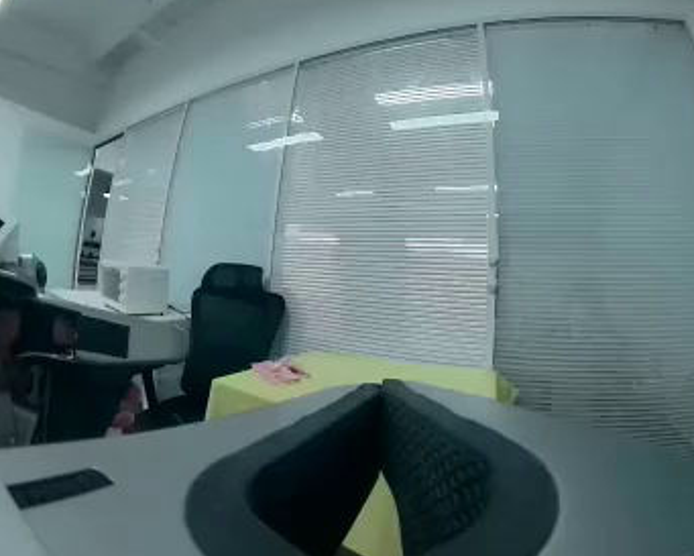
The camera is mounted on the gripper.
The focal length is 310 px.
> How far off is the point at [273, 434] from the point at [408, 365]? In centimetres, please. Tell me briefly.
The 3D distance between the point at [408, 365] and the point at [273, 434] comes to 119.4 centimetres.
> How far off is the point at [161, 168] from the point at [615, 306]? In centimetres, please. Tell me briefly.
The 3D distance between the point at [615, 306] and the point at [161, 168] comes to 292.8 centimetres.
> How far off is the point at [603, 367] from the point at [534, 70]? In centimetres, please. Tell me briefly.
The 3D distance between the point at [534, 70] and the point at [603, 367] comes to 129.3 centimetres.
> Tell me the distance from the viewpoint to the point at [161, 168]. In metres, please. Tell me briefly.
Along the camera's viewing axis, the point at [161, 168] is 2.171 metres out.
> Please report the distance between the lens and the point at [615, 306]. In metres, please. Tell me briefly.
From where the picture was taken, the point at [615, 306] is about 0.896 metres away.
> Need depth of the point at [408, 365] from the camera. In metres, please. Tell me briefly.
Looking through the camera, the point at [408, 365] is about 1.200 metres away.
